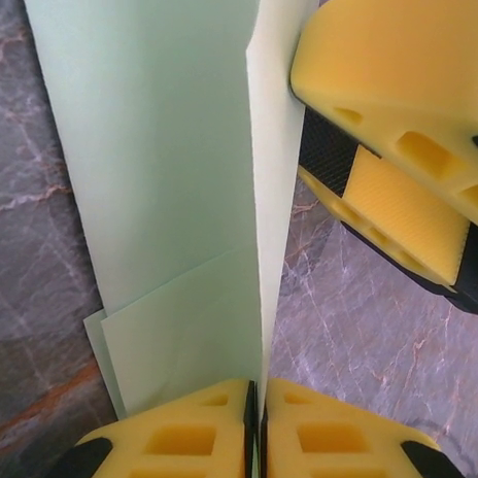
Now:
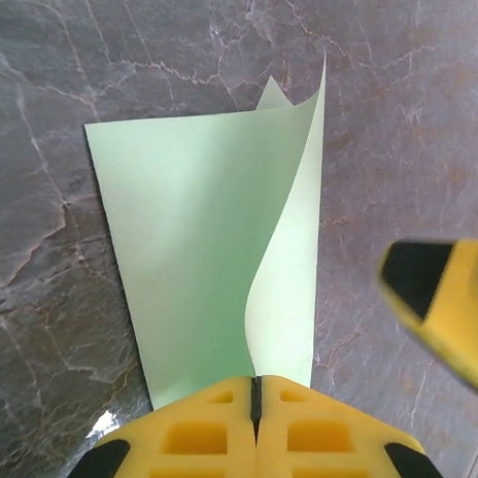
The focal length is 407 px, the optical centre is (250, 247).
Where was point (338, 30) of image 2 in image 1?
out of view
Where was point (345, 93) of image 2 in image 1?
out of view
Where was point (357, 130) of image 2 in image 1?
out of view
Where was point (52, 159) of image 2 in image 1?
out of view
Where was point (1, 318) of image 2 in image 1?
out of view
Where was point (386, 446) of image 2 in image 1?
on the gripper
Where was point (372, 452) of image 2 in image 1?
on the gripper
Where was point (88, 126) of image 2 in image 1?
out of view
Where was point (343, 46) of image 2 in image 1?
out of view
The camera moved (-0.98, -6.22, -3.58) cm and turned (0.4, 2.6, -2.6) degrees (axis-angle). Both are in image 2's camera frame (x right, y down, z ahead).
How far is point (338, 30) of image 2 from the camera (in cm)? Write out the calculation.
Match in image 1: out of view, so can't triangulate
Depth ~ 16.0 cm
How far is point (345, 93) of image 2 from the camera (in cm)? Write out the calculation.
Match in image 1: out of view, so can't triangulate
Depth ~ 16.8 cm
